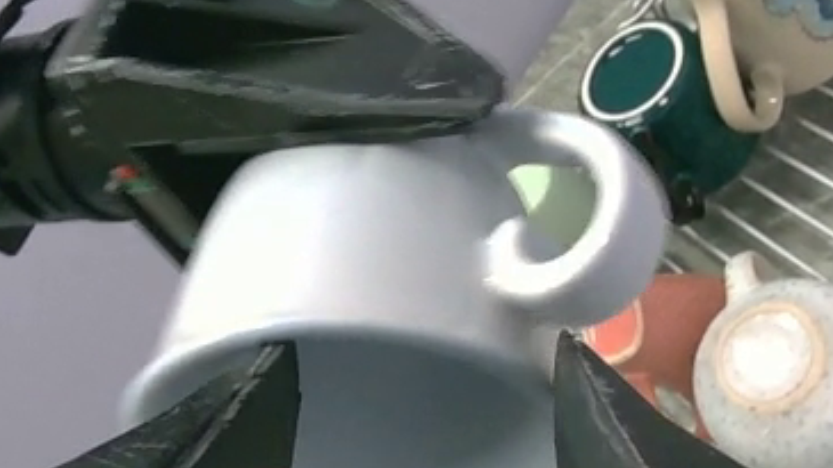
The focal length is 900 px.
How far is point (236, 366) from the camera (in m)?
0.140
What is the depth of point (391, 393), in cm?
17.9
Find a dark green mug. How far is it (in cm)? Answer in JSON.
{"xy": [647, 85], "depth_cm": 52.7}
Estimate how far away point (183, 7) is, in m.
0.185
